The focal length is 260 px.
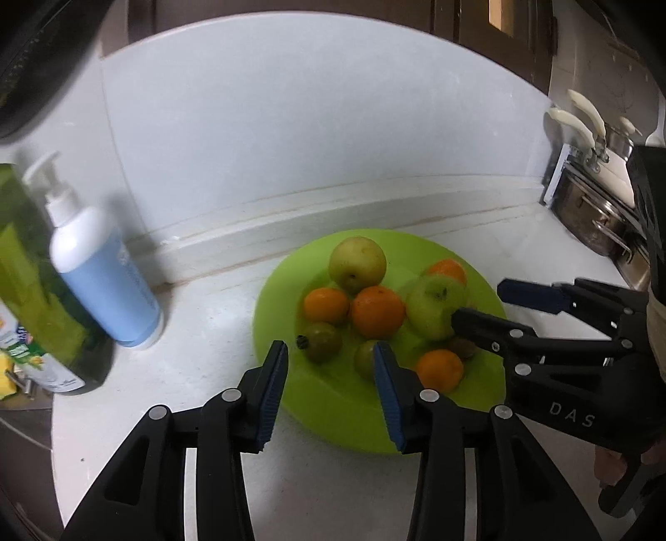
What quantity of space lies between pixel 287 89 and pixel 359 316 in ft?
0.644

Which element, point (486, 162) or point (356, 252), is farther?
point (486, 162)

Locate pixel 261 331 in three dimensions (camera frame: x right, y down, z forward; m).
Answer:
(-0.051, 0.037, 0.184)

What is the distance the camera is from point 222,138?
0.586 ft

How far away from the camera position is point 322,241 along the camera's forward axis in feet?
0.835

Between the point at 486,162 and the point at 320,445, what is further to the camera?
the point at 486,162

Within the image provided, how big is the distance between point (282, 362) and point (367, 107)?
233 millimetres

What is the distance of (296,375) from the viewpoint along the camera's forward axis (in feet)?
0.540

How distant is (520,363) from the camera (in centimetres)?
8.2

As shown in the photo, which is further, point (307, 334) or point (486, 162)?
point (486, 162)

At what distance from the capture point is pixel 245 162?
203 millimetres

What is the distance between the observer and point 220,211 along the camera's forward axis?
0.227m

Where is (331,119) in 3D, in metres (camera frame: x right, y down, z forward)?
(0.002, -0.151, 0.203)

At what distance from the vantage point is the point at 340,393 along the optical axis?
0.162 m

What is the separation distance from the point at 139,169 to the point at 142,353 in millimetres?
165

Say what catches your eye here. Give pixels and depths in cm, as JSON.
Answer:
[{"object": "small green fruit", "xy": [365, 357], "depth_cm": 16.4}, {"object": "big green apple", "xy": [433, 306], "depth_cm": 16.2}, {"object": "lime green plate", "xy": [333, 399], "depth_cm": 15.6}]

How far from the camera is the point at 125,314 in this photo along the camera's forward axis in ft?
0.498

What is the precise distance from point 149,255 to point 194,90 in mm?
162
